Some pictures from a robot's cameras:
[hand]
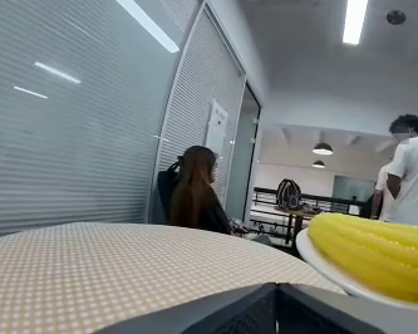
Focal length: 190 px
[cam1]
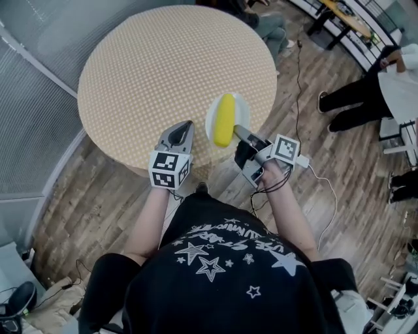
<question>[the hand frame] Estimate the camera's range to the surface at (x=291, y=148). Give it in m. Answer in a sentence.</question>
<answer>The estimated depth of the surface at (x=291, y=148) from the camera is 3.66 m.</answer>
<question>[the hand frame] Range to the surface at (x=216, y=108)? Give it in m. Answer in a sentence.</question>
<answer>Relative to the camera, the surface at (x=216, y=108) sits at a depth of 1.79 m.</answer>
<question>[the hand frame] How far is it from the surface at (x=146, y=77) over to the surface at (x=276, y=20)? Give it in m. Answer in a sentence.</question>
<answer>The surface at (x=146, y=77) and the surface at (x=276, y=20) are 2.45 m apart.</answer>
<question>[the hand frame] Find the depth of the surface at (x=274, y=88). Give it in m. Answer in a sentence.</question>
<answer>The picture puts the surface at (x=274, y=88) at a depth of 3.04 m.</answer>
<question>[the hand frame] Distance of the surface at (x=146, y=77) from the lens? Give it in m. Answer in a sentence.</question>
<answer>From the lens, the surface at (x=146, y=77) is about 1.09 m away.</answer>
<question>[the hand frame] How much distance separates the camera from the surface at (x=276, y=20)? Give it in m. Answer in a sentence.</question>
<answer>Seen from the camera, the surface at (x=276, y=20) lies at a depth of 2.38 m.</answer>
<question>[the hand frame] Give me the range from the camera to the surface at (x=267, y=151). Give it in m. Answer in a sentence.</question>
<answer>The surface at (x=267, y=151) sits 3.87 m from the camera.</answer>
